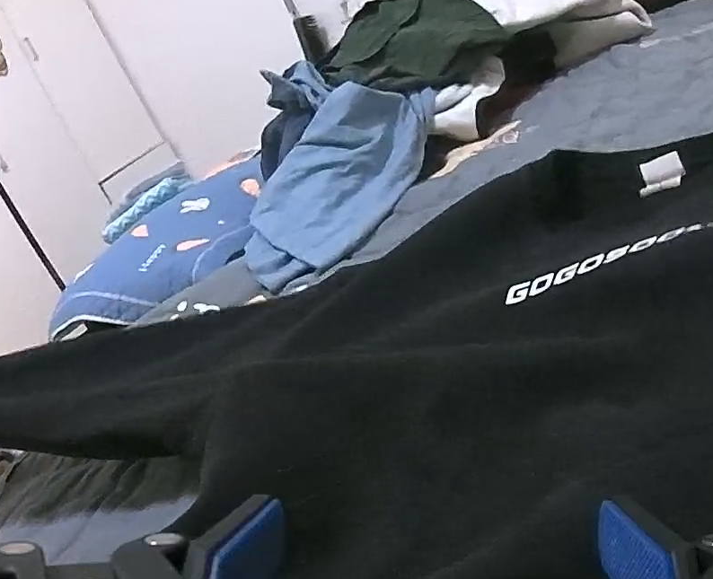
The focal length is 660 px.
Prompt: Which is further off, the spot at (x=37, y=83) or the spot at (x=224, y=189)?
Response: The spot at (x=37, y=83) is the farther one.

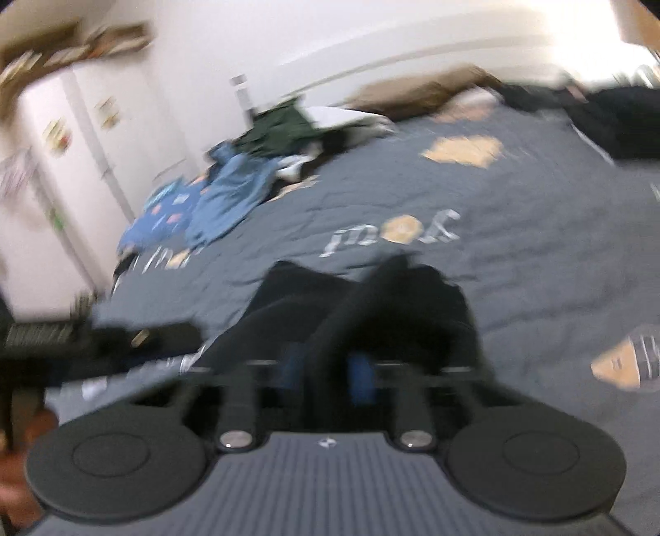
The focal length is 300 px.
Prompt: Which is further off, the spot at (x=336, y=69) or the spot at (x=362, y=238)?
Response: The spot at (x=336, y=69) is the farther one.

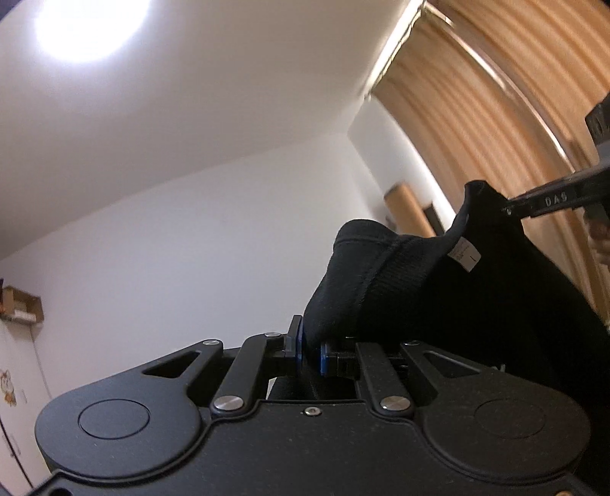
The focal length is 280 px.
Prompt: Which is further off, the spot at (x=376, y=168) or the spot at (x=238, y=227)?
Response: The spot at (x=376, y=168) is the farther one.

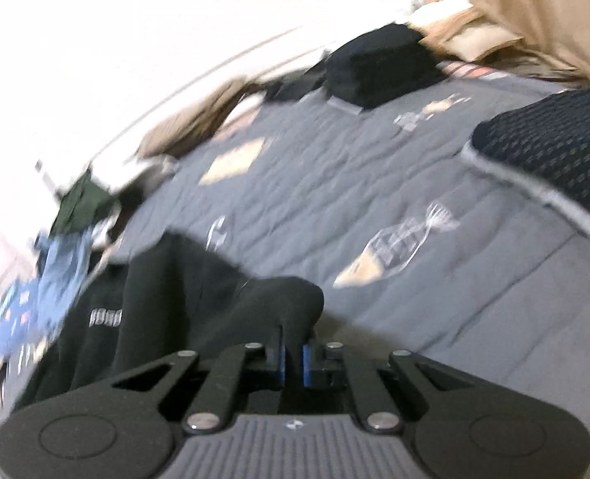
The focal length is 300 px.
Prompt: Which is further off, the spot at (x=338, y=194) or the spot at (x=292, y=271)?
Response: The spot at (x=338, y=194) is the farther one.

